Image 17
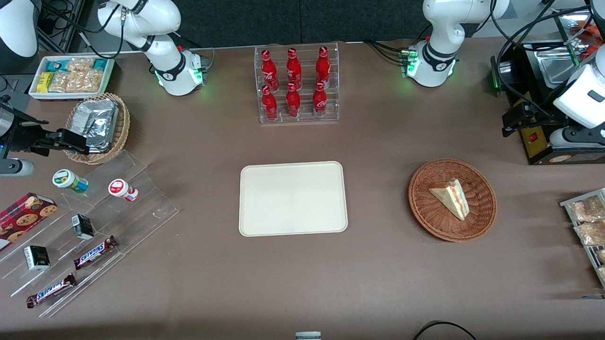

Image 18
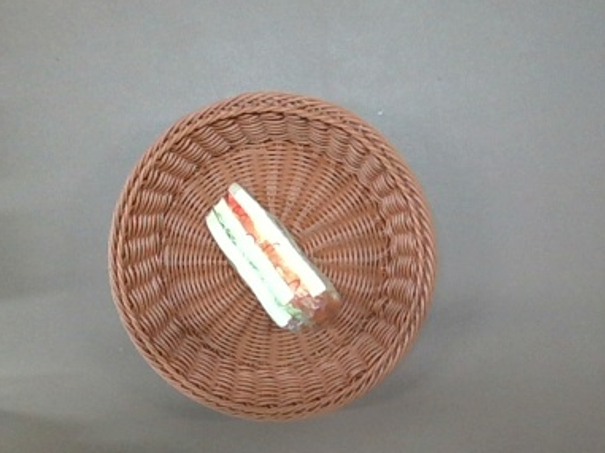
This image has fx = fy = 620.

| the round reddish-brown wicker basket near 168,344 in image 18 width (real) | 11.5 inches. |
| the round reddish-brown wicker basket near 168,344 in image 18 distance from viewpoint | 23.3 inches. |
